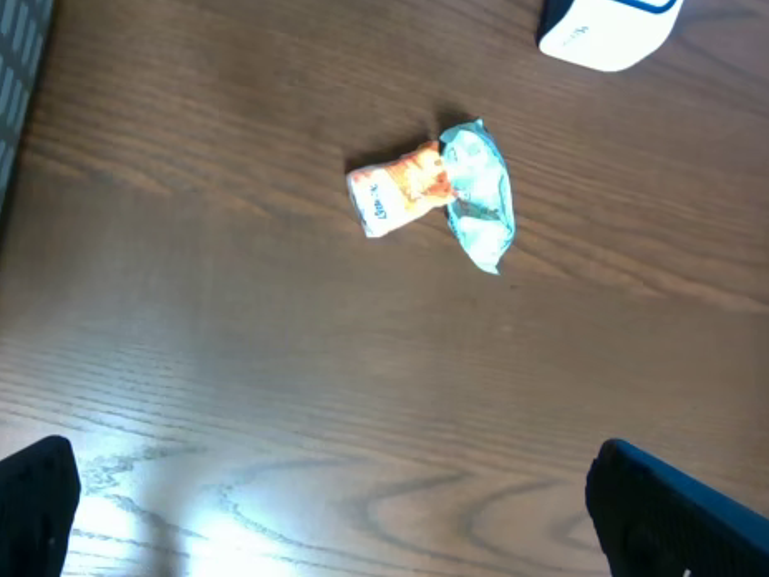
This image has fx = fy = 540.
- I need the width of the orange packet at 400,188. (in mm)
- 44 mm
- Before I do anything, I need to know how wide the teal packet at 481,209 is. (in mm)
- 40 mm
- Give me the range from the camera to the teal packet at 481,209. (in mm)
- 412 mm
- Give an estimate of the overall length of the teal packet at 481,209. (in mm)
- 118 mm
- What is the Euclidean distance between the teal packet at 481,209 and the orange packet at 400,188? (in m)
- 0.067 m
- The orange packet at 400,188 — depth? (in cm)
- 39.9 cm
